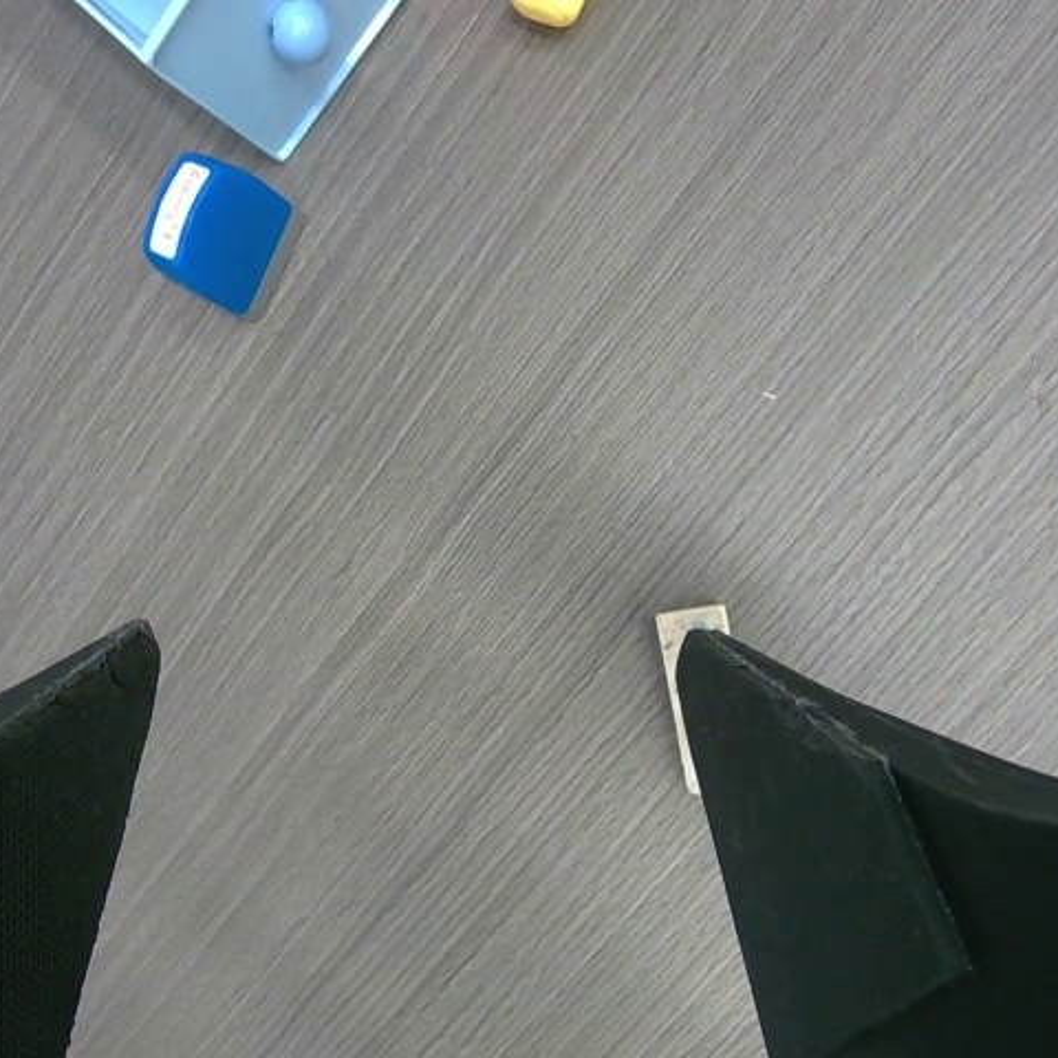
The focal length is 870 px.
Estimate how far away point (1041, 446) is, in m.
0.236
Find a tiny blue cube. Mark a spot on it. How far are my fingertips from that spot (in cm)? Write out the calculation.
Where the fingertips would meet: at (425, 640), depth ≈ 14.9 cm
Tiny blue cube: at (214, 236), depth ≈ 27.2 cm
Ahead = object depth − fingertip depth = 27.2 − 14.9 = 12.3 cm
Right of the fingertips ≈ -6.9 cm
Down from the fingertips ≈ -11.2 cm
Distance = √(ahead² + right² + down²) = √(12.3² + (-6.9)² + (-11.2)²) = 18.0 cm
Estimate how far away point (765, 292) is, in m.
0.259
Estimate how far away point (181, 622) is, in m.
0.318
